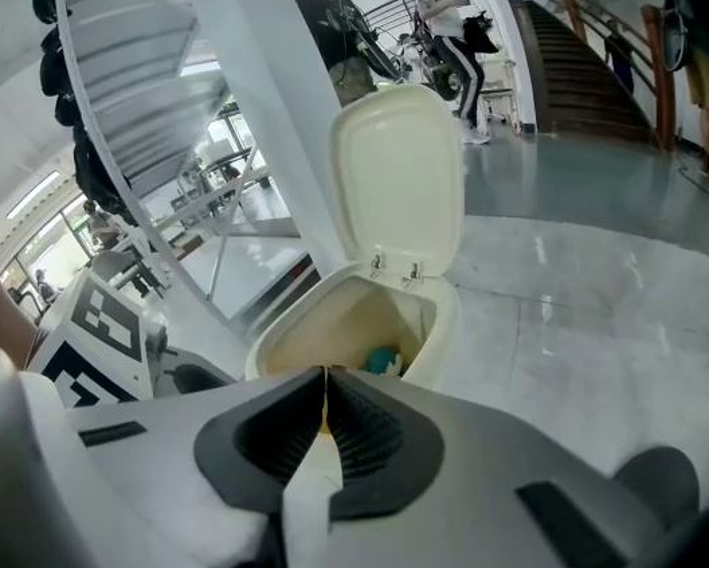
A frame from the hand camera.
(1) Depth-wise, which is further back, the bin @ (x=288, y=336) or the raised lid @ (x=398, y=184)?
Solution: My answer is the bin.
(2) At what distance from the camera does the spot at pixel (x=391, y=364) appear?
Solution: Approximately 0.442m.
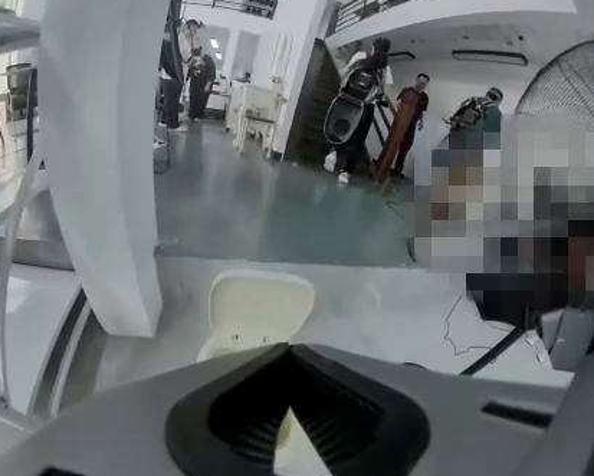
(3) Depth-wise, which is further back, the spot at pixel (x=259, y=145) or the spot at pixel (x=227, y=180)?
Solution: My answer is the spot at pixel (x=259, y=145).
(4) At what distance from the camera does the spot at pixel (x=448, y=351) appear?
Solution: Approximately 1.047m.
